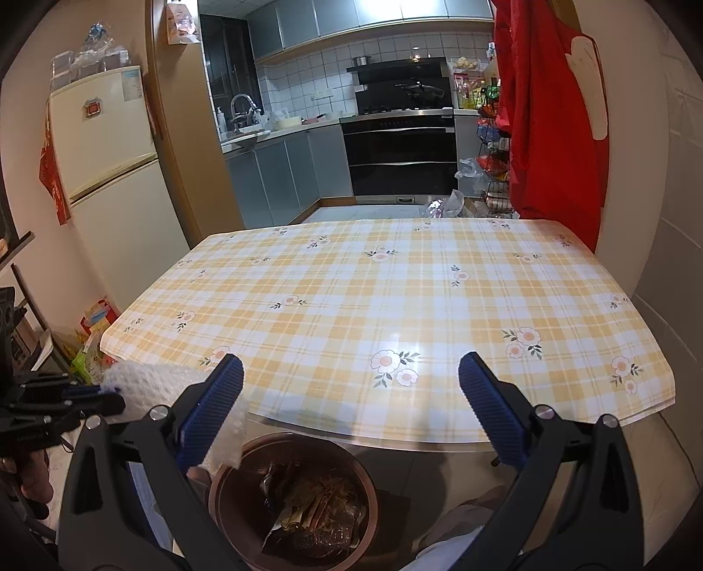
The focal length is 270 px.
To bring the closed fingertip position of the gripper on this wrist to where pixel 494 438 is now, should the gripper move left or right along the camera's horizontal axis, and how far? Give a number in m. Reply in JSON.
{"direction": "right", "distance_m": 0.050}

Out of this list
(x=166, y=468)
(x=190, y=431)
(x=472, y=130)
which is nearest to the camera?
(x=166, y=468)

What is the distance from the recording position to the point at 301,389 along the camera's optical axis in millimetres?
329

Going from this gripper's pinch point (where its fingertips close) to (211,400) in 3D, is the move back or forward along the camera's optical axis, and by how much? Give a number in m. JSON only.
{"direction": "back", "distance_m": 0.045}

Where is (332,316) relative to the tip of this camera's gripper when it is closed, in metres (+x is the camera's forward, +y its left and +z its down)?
(0.311, 0.033, 0.021)

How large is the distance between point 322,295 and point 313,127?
204.1cm

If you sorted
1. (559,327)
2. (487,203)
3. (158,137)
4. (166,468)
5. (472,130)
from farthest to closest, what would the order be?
(472,130)
(487,203)
(158,137)
(559,327)
(166,468)

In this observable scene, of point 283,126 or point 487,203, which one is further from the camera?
point 283,126

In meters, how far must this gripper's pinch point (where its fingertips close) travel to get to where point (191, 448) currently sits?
0.09

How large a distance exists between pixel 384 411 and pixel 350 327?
15.6 cm

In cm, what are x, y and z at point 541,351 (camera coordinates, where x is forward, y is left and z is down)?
(30.1, -26.3, 9.7)

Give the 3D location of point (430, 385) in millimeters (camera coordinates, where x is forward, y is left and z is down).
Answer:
(303, -95, 127)

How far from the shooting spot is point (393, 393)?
1.002 ft

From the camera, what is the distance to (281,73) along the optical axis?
223.6 centimetres

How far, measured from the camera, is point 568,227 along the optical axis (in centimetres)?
56.3

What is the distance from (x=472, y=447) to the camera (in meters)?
0.23

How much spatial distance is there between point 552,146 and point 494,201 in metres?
0.97

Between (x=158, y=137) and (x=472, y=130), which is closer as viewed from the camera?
(x=158, y=137)

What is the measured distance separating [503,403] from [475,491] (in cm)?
71.7

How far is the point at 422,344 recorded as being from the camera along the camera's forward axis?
0.36m

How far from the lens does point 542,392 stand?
0.25 m

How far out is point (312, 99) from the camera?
2363 mm

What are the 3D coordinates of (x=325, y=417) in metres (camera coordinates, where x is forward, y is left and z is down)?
(0.291, 0.032, 0.160)

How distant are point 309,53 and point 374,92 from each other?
34.55 inches

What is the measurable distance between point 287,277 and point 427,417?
1.327 ft

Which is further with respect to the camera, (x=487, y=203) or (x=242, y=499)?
(x=487, y=203)

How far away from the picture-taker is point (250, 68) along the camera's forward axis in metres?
2.09
